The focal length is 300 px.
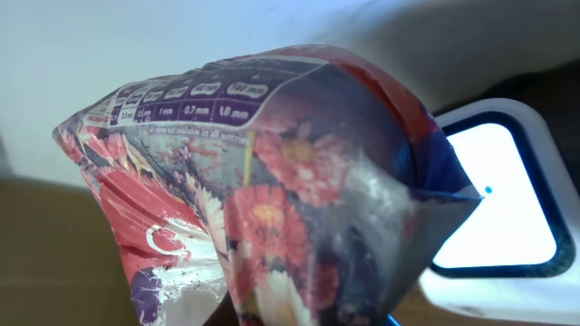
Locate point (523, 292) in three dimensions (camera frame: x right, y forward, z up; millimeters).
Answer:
(110, 135, -61)

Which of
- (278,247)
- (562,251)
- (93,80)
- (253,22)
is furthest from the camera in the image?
(93,80)

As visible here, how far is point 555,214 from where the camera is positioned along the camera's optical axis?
0.128m

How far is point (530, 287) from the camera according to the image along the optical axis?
0.438 ft

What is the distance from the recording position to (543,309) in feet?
0.422

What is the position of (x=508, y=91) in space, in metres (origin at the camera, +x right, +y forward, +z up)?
(0.162, 0.213, 0.052)

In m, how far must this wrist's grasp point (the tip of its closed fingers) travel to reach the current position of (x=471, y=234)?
0.116

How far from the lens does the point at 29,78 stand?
0.866 feet

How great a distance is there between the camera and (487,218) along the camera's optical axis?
14.9cm

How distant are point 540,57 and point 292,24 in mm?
156

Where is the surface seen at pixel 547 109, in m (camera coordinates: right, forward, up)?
(0.172, 0.193, 0.035)

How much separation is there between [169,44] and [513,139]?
0.701ft

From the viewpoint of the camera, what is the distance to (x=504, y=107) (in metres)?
0.148

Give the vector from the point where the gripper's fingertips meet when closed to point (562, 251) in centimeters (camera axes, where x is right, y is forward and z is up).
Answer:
(11.9, 3.1, -0.4)

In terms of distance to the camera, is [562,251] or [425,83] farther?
[425,83]

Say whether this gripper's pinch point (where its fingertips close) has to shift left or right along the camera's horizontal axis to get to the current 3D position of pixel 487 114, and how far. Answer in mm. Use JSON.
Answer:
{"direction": "right", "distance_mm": 104}

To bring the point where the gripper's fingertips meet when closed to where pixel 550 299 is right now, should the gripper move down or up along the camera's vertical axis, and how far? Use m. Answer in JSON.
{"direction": "down", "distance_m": 0.025}

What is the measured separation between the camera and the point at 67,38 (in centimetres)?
21.1

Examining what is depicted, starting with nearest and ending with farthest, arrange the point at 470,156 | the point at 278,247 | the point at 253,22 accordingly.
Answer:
the point at 278,247 < the point at 470,156 < the point at 253,22

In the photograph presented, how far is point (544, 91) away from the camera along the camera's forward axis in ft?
0.645

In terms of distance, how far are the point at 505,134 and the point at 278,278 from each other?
13.8 centimetres

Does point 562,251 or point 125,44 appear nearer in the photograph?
point 562,251

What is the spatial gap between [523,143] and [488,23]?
74 millimetres

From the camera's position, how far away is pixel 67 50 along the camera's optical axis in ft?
0.731

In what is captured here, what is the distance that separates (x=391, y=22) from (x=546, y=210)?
0.404ft

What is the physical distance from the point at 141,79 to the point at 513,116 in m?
0.259

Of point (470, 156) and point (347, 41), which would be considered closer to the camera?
point (470, 156)
